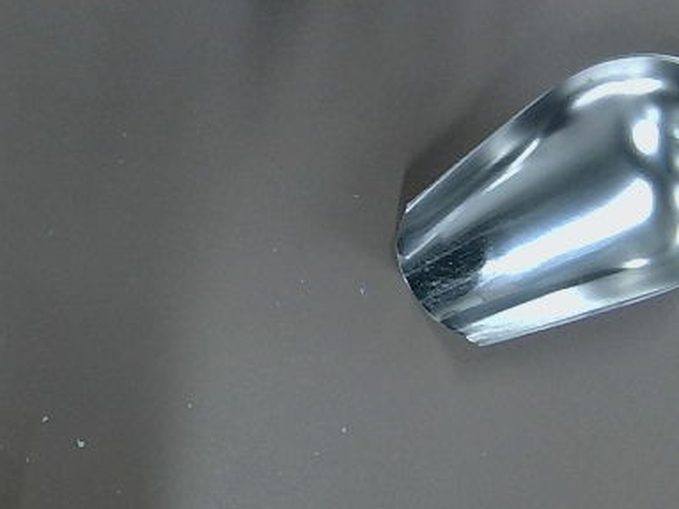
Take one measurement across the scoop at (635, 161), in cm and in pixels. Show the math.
Real size: about 9.9 cm
Endpoints: (602, 62), (677, 285)
Size in the image = sqrt((677 - 602)^2 + (285 - 62)^2) = 235 px
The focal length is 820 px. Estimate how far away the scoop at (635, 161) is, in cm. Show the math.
Depth = focal length * real size / size in the image = 820 * 9.9 / 235 = 34.5 cm
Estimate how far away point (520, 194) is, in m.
0.34
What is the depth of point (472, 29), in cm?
36.2
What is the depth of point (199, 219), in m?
0.36
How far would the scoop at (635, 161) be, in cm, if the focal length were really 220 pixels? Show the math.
Depth = focal length * real size / size in the image = 220 * 9.9 / 235 = 9.3 cm
